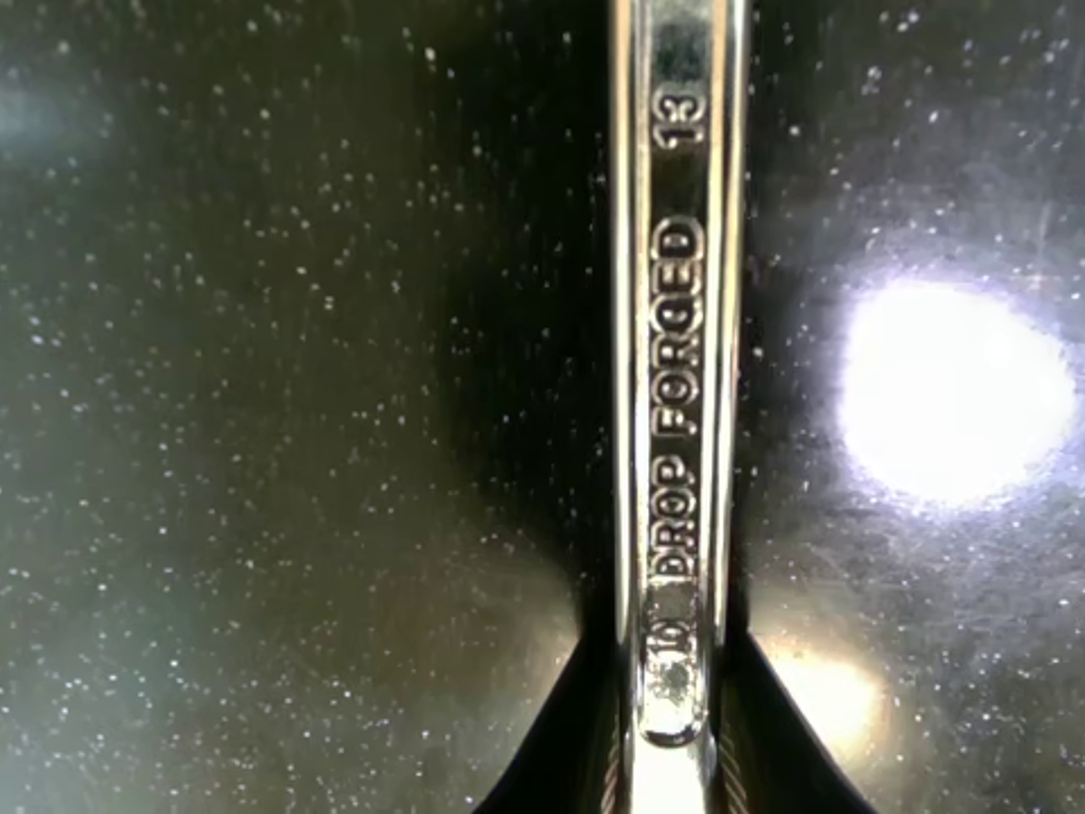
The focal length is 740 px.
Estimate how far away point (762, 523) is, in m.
0.085
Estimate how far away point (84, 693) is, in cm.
9.5
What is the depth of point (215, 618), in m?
0.090
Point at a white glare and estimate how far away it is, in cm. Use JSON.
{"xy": [959, 399], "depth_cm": 8.0}
